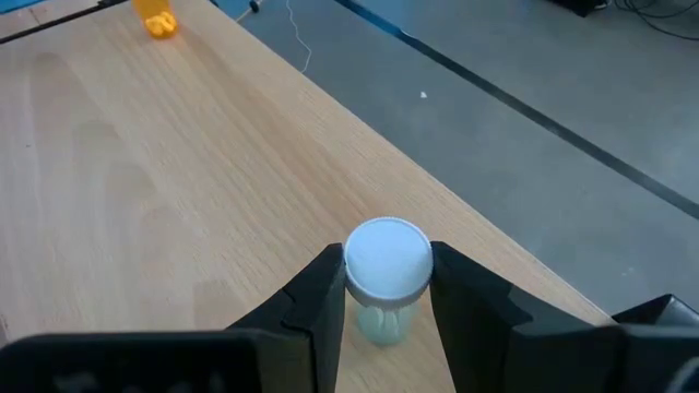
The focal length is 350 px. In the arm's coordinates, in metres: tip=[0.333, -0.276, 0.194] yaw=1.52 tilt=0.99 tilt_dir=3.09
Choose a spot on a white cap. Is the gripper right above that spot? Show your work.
White cap: at (387, 245)
Spot straight below the gripper: (391, 258)
Offset right in the picture ≈ -0.002 m
Offset up in the picture ≈ 0.000 m
Picture right, in the arm's axes = (cos(yaw), sin(yaw)) = (cos(1.52), sin(1.52)) = (0.051, 0.999)
Picture up, in the arm's axes = (-sin(yaw), cos(yaw)) = (-0.999, 0.051)
Move = offset right × picture right + offset up × picture up = -0.002 × (0.051, 0.999) + 0.000 × (-0.999, 0.051) = (0.000, -0.002) m
New position = tip + move = (0.333, -0.276) + (0.000, -0.002) = (0.333, -0.278) m
Length of the move = √(0.000² + (-0.002)²) = 0.002 m
Lined up (within 0.02 m)? 0.002 < 0.02, so yes
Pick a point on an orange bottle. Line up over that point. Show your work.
Orange bottle: at (164, 28)
Spot straight below the gripper: (391, 258)
Offset right in the picture ≈ -0.152 m
Offset up in the picture ≈ 0.202 m
Picture right, in the arm's axes = (cos(yaw), sin(yaw)) = (cos(1.52), sin(1.52)) = (0.051, 0.999)
Picture up, in the arm's axes = (-sin(yaw), cos(yaw)) = (-0.999, 0.051)
Move = offset right × picture right + offset up × picture up = -0.152 × (0.051, 0.999) + 0.202 × (-0.999, 0.051) = (-0.210, -0.142) m
New position = tip + move = (0.333, -0.276) + (-0.210, -0.142) = (0.123, -0.418) m
Length of the move = √((-0.210)² + (-0.142)²) = 0.254 m
Lined up to begin with (within 0.02 m)? 0.254 ≥ 0.02, so no
